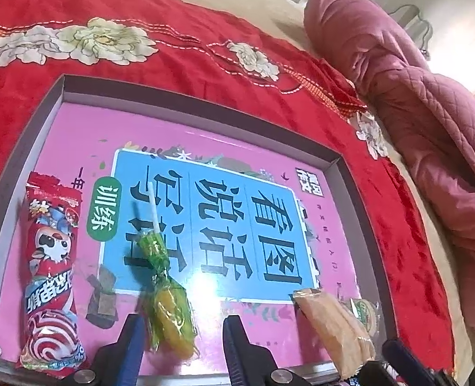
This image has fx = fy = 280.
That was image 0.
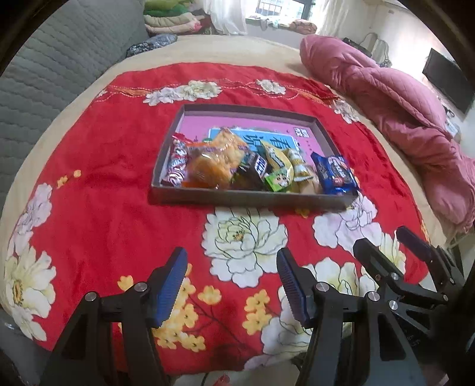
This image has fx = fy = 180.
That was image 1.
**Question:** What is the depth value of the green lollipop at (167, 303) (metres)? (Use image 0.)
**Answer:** 0.137 m

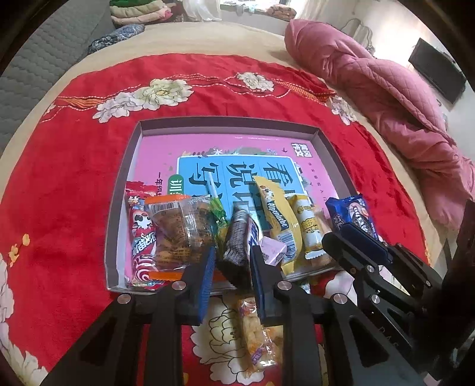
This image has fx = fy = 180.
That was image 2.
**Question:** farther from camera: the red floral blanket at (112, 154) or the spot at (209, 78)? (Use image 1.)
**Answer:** the spot at (209, 78)

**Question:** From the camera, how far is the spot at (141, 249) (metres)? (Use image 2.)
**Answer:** 0.144 m

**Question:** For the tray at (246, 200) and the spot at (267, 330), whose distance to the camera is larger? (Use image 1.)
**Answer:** the tray at (246, 200)

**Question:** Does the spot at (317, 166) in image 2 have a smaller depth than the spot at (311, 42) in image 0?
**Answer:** yes

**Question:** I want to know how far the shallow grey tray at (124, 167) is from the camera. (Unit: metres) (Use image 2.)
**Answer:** 0.186 m

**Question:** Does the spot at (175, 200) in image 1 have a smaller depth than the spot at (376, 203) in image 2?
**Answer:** yes

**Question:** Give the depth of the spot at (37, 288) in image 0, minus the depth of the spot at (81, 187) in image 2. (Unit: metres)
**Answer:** -0.078 m

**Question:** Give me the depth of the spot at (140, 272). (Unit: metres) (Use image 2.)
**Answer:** 0.135 m

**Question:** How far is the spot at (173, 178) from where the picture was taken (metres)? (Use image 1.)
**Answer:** 0.228 m

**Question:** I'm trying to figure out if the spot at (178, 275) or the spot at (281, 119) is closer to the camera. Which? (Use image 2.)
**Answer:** the spot at (178, 275)

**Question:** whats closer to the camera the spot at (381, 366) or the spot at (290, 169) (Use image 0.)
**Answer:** the spot at (381, 366)

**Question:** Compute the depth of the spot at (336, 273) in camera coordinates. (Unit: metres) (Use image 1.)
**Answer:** 0.197 m

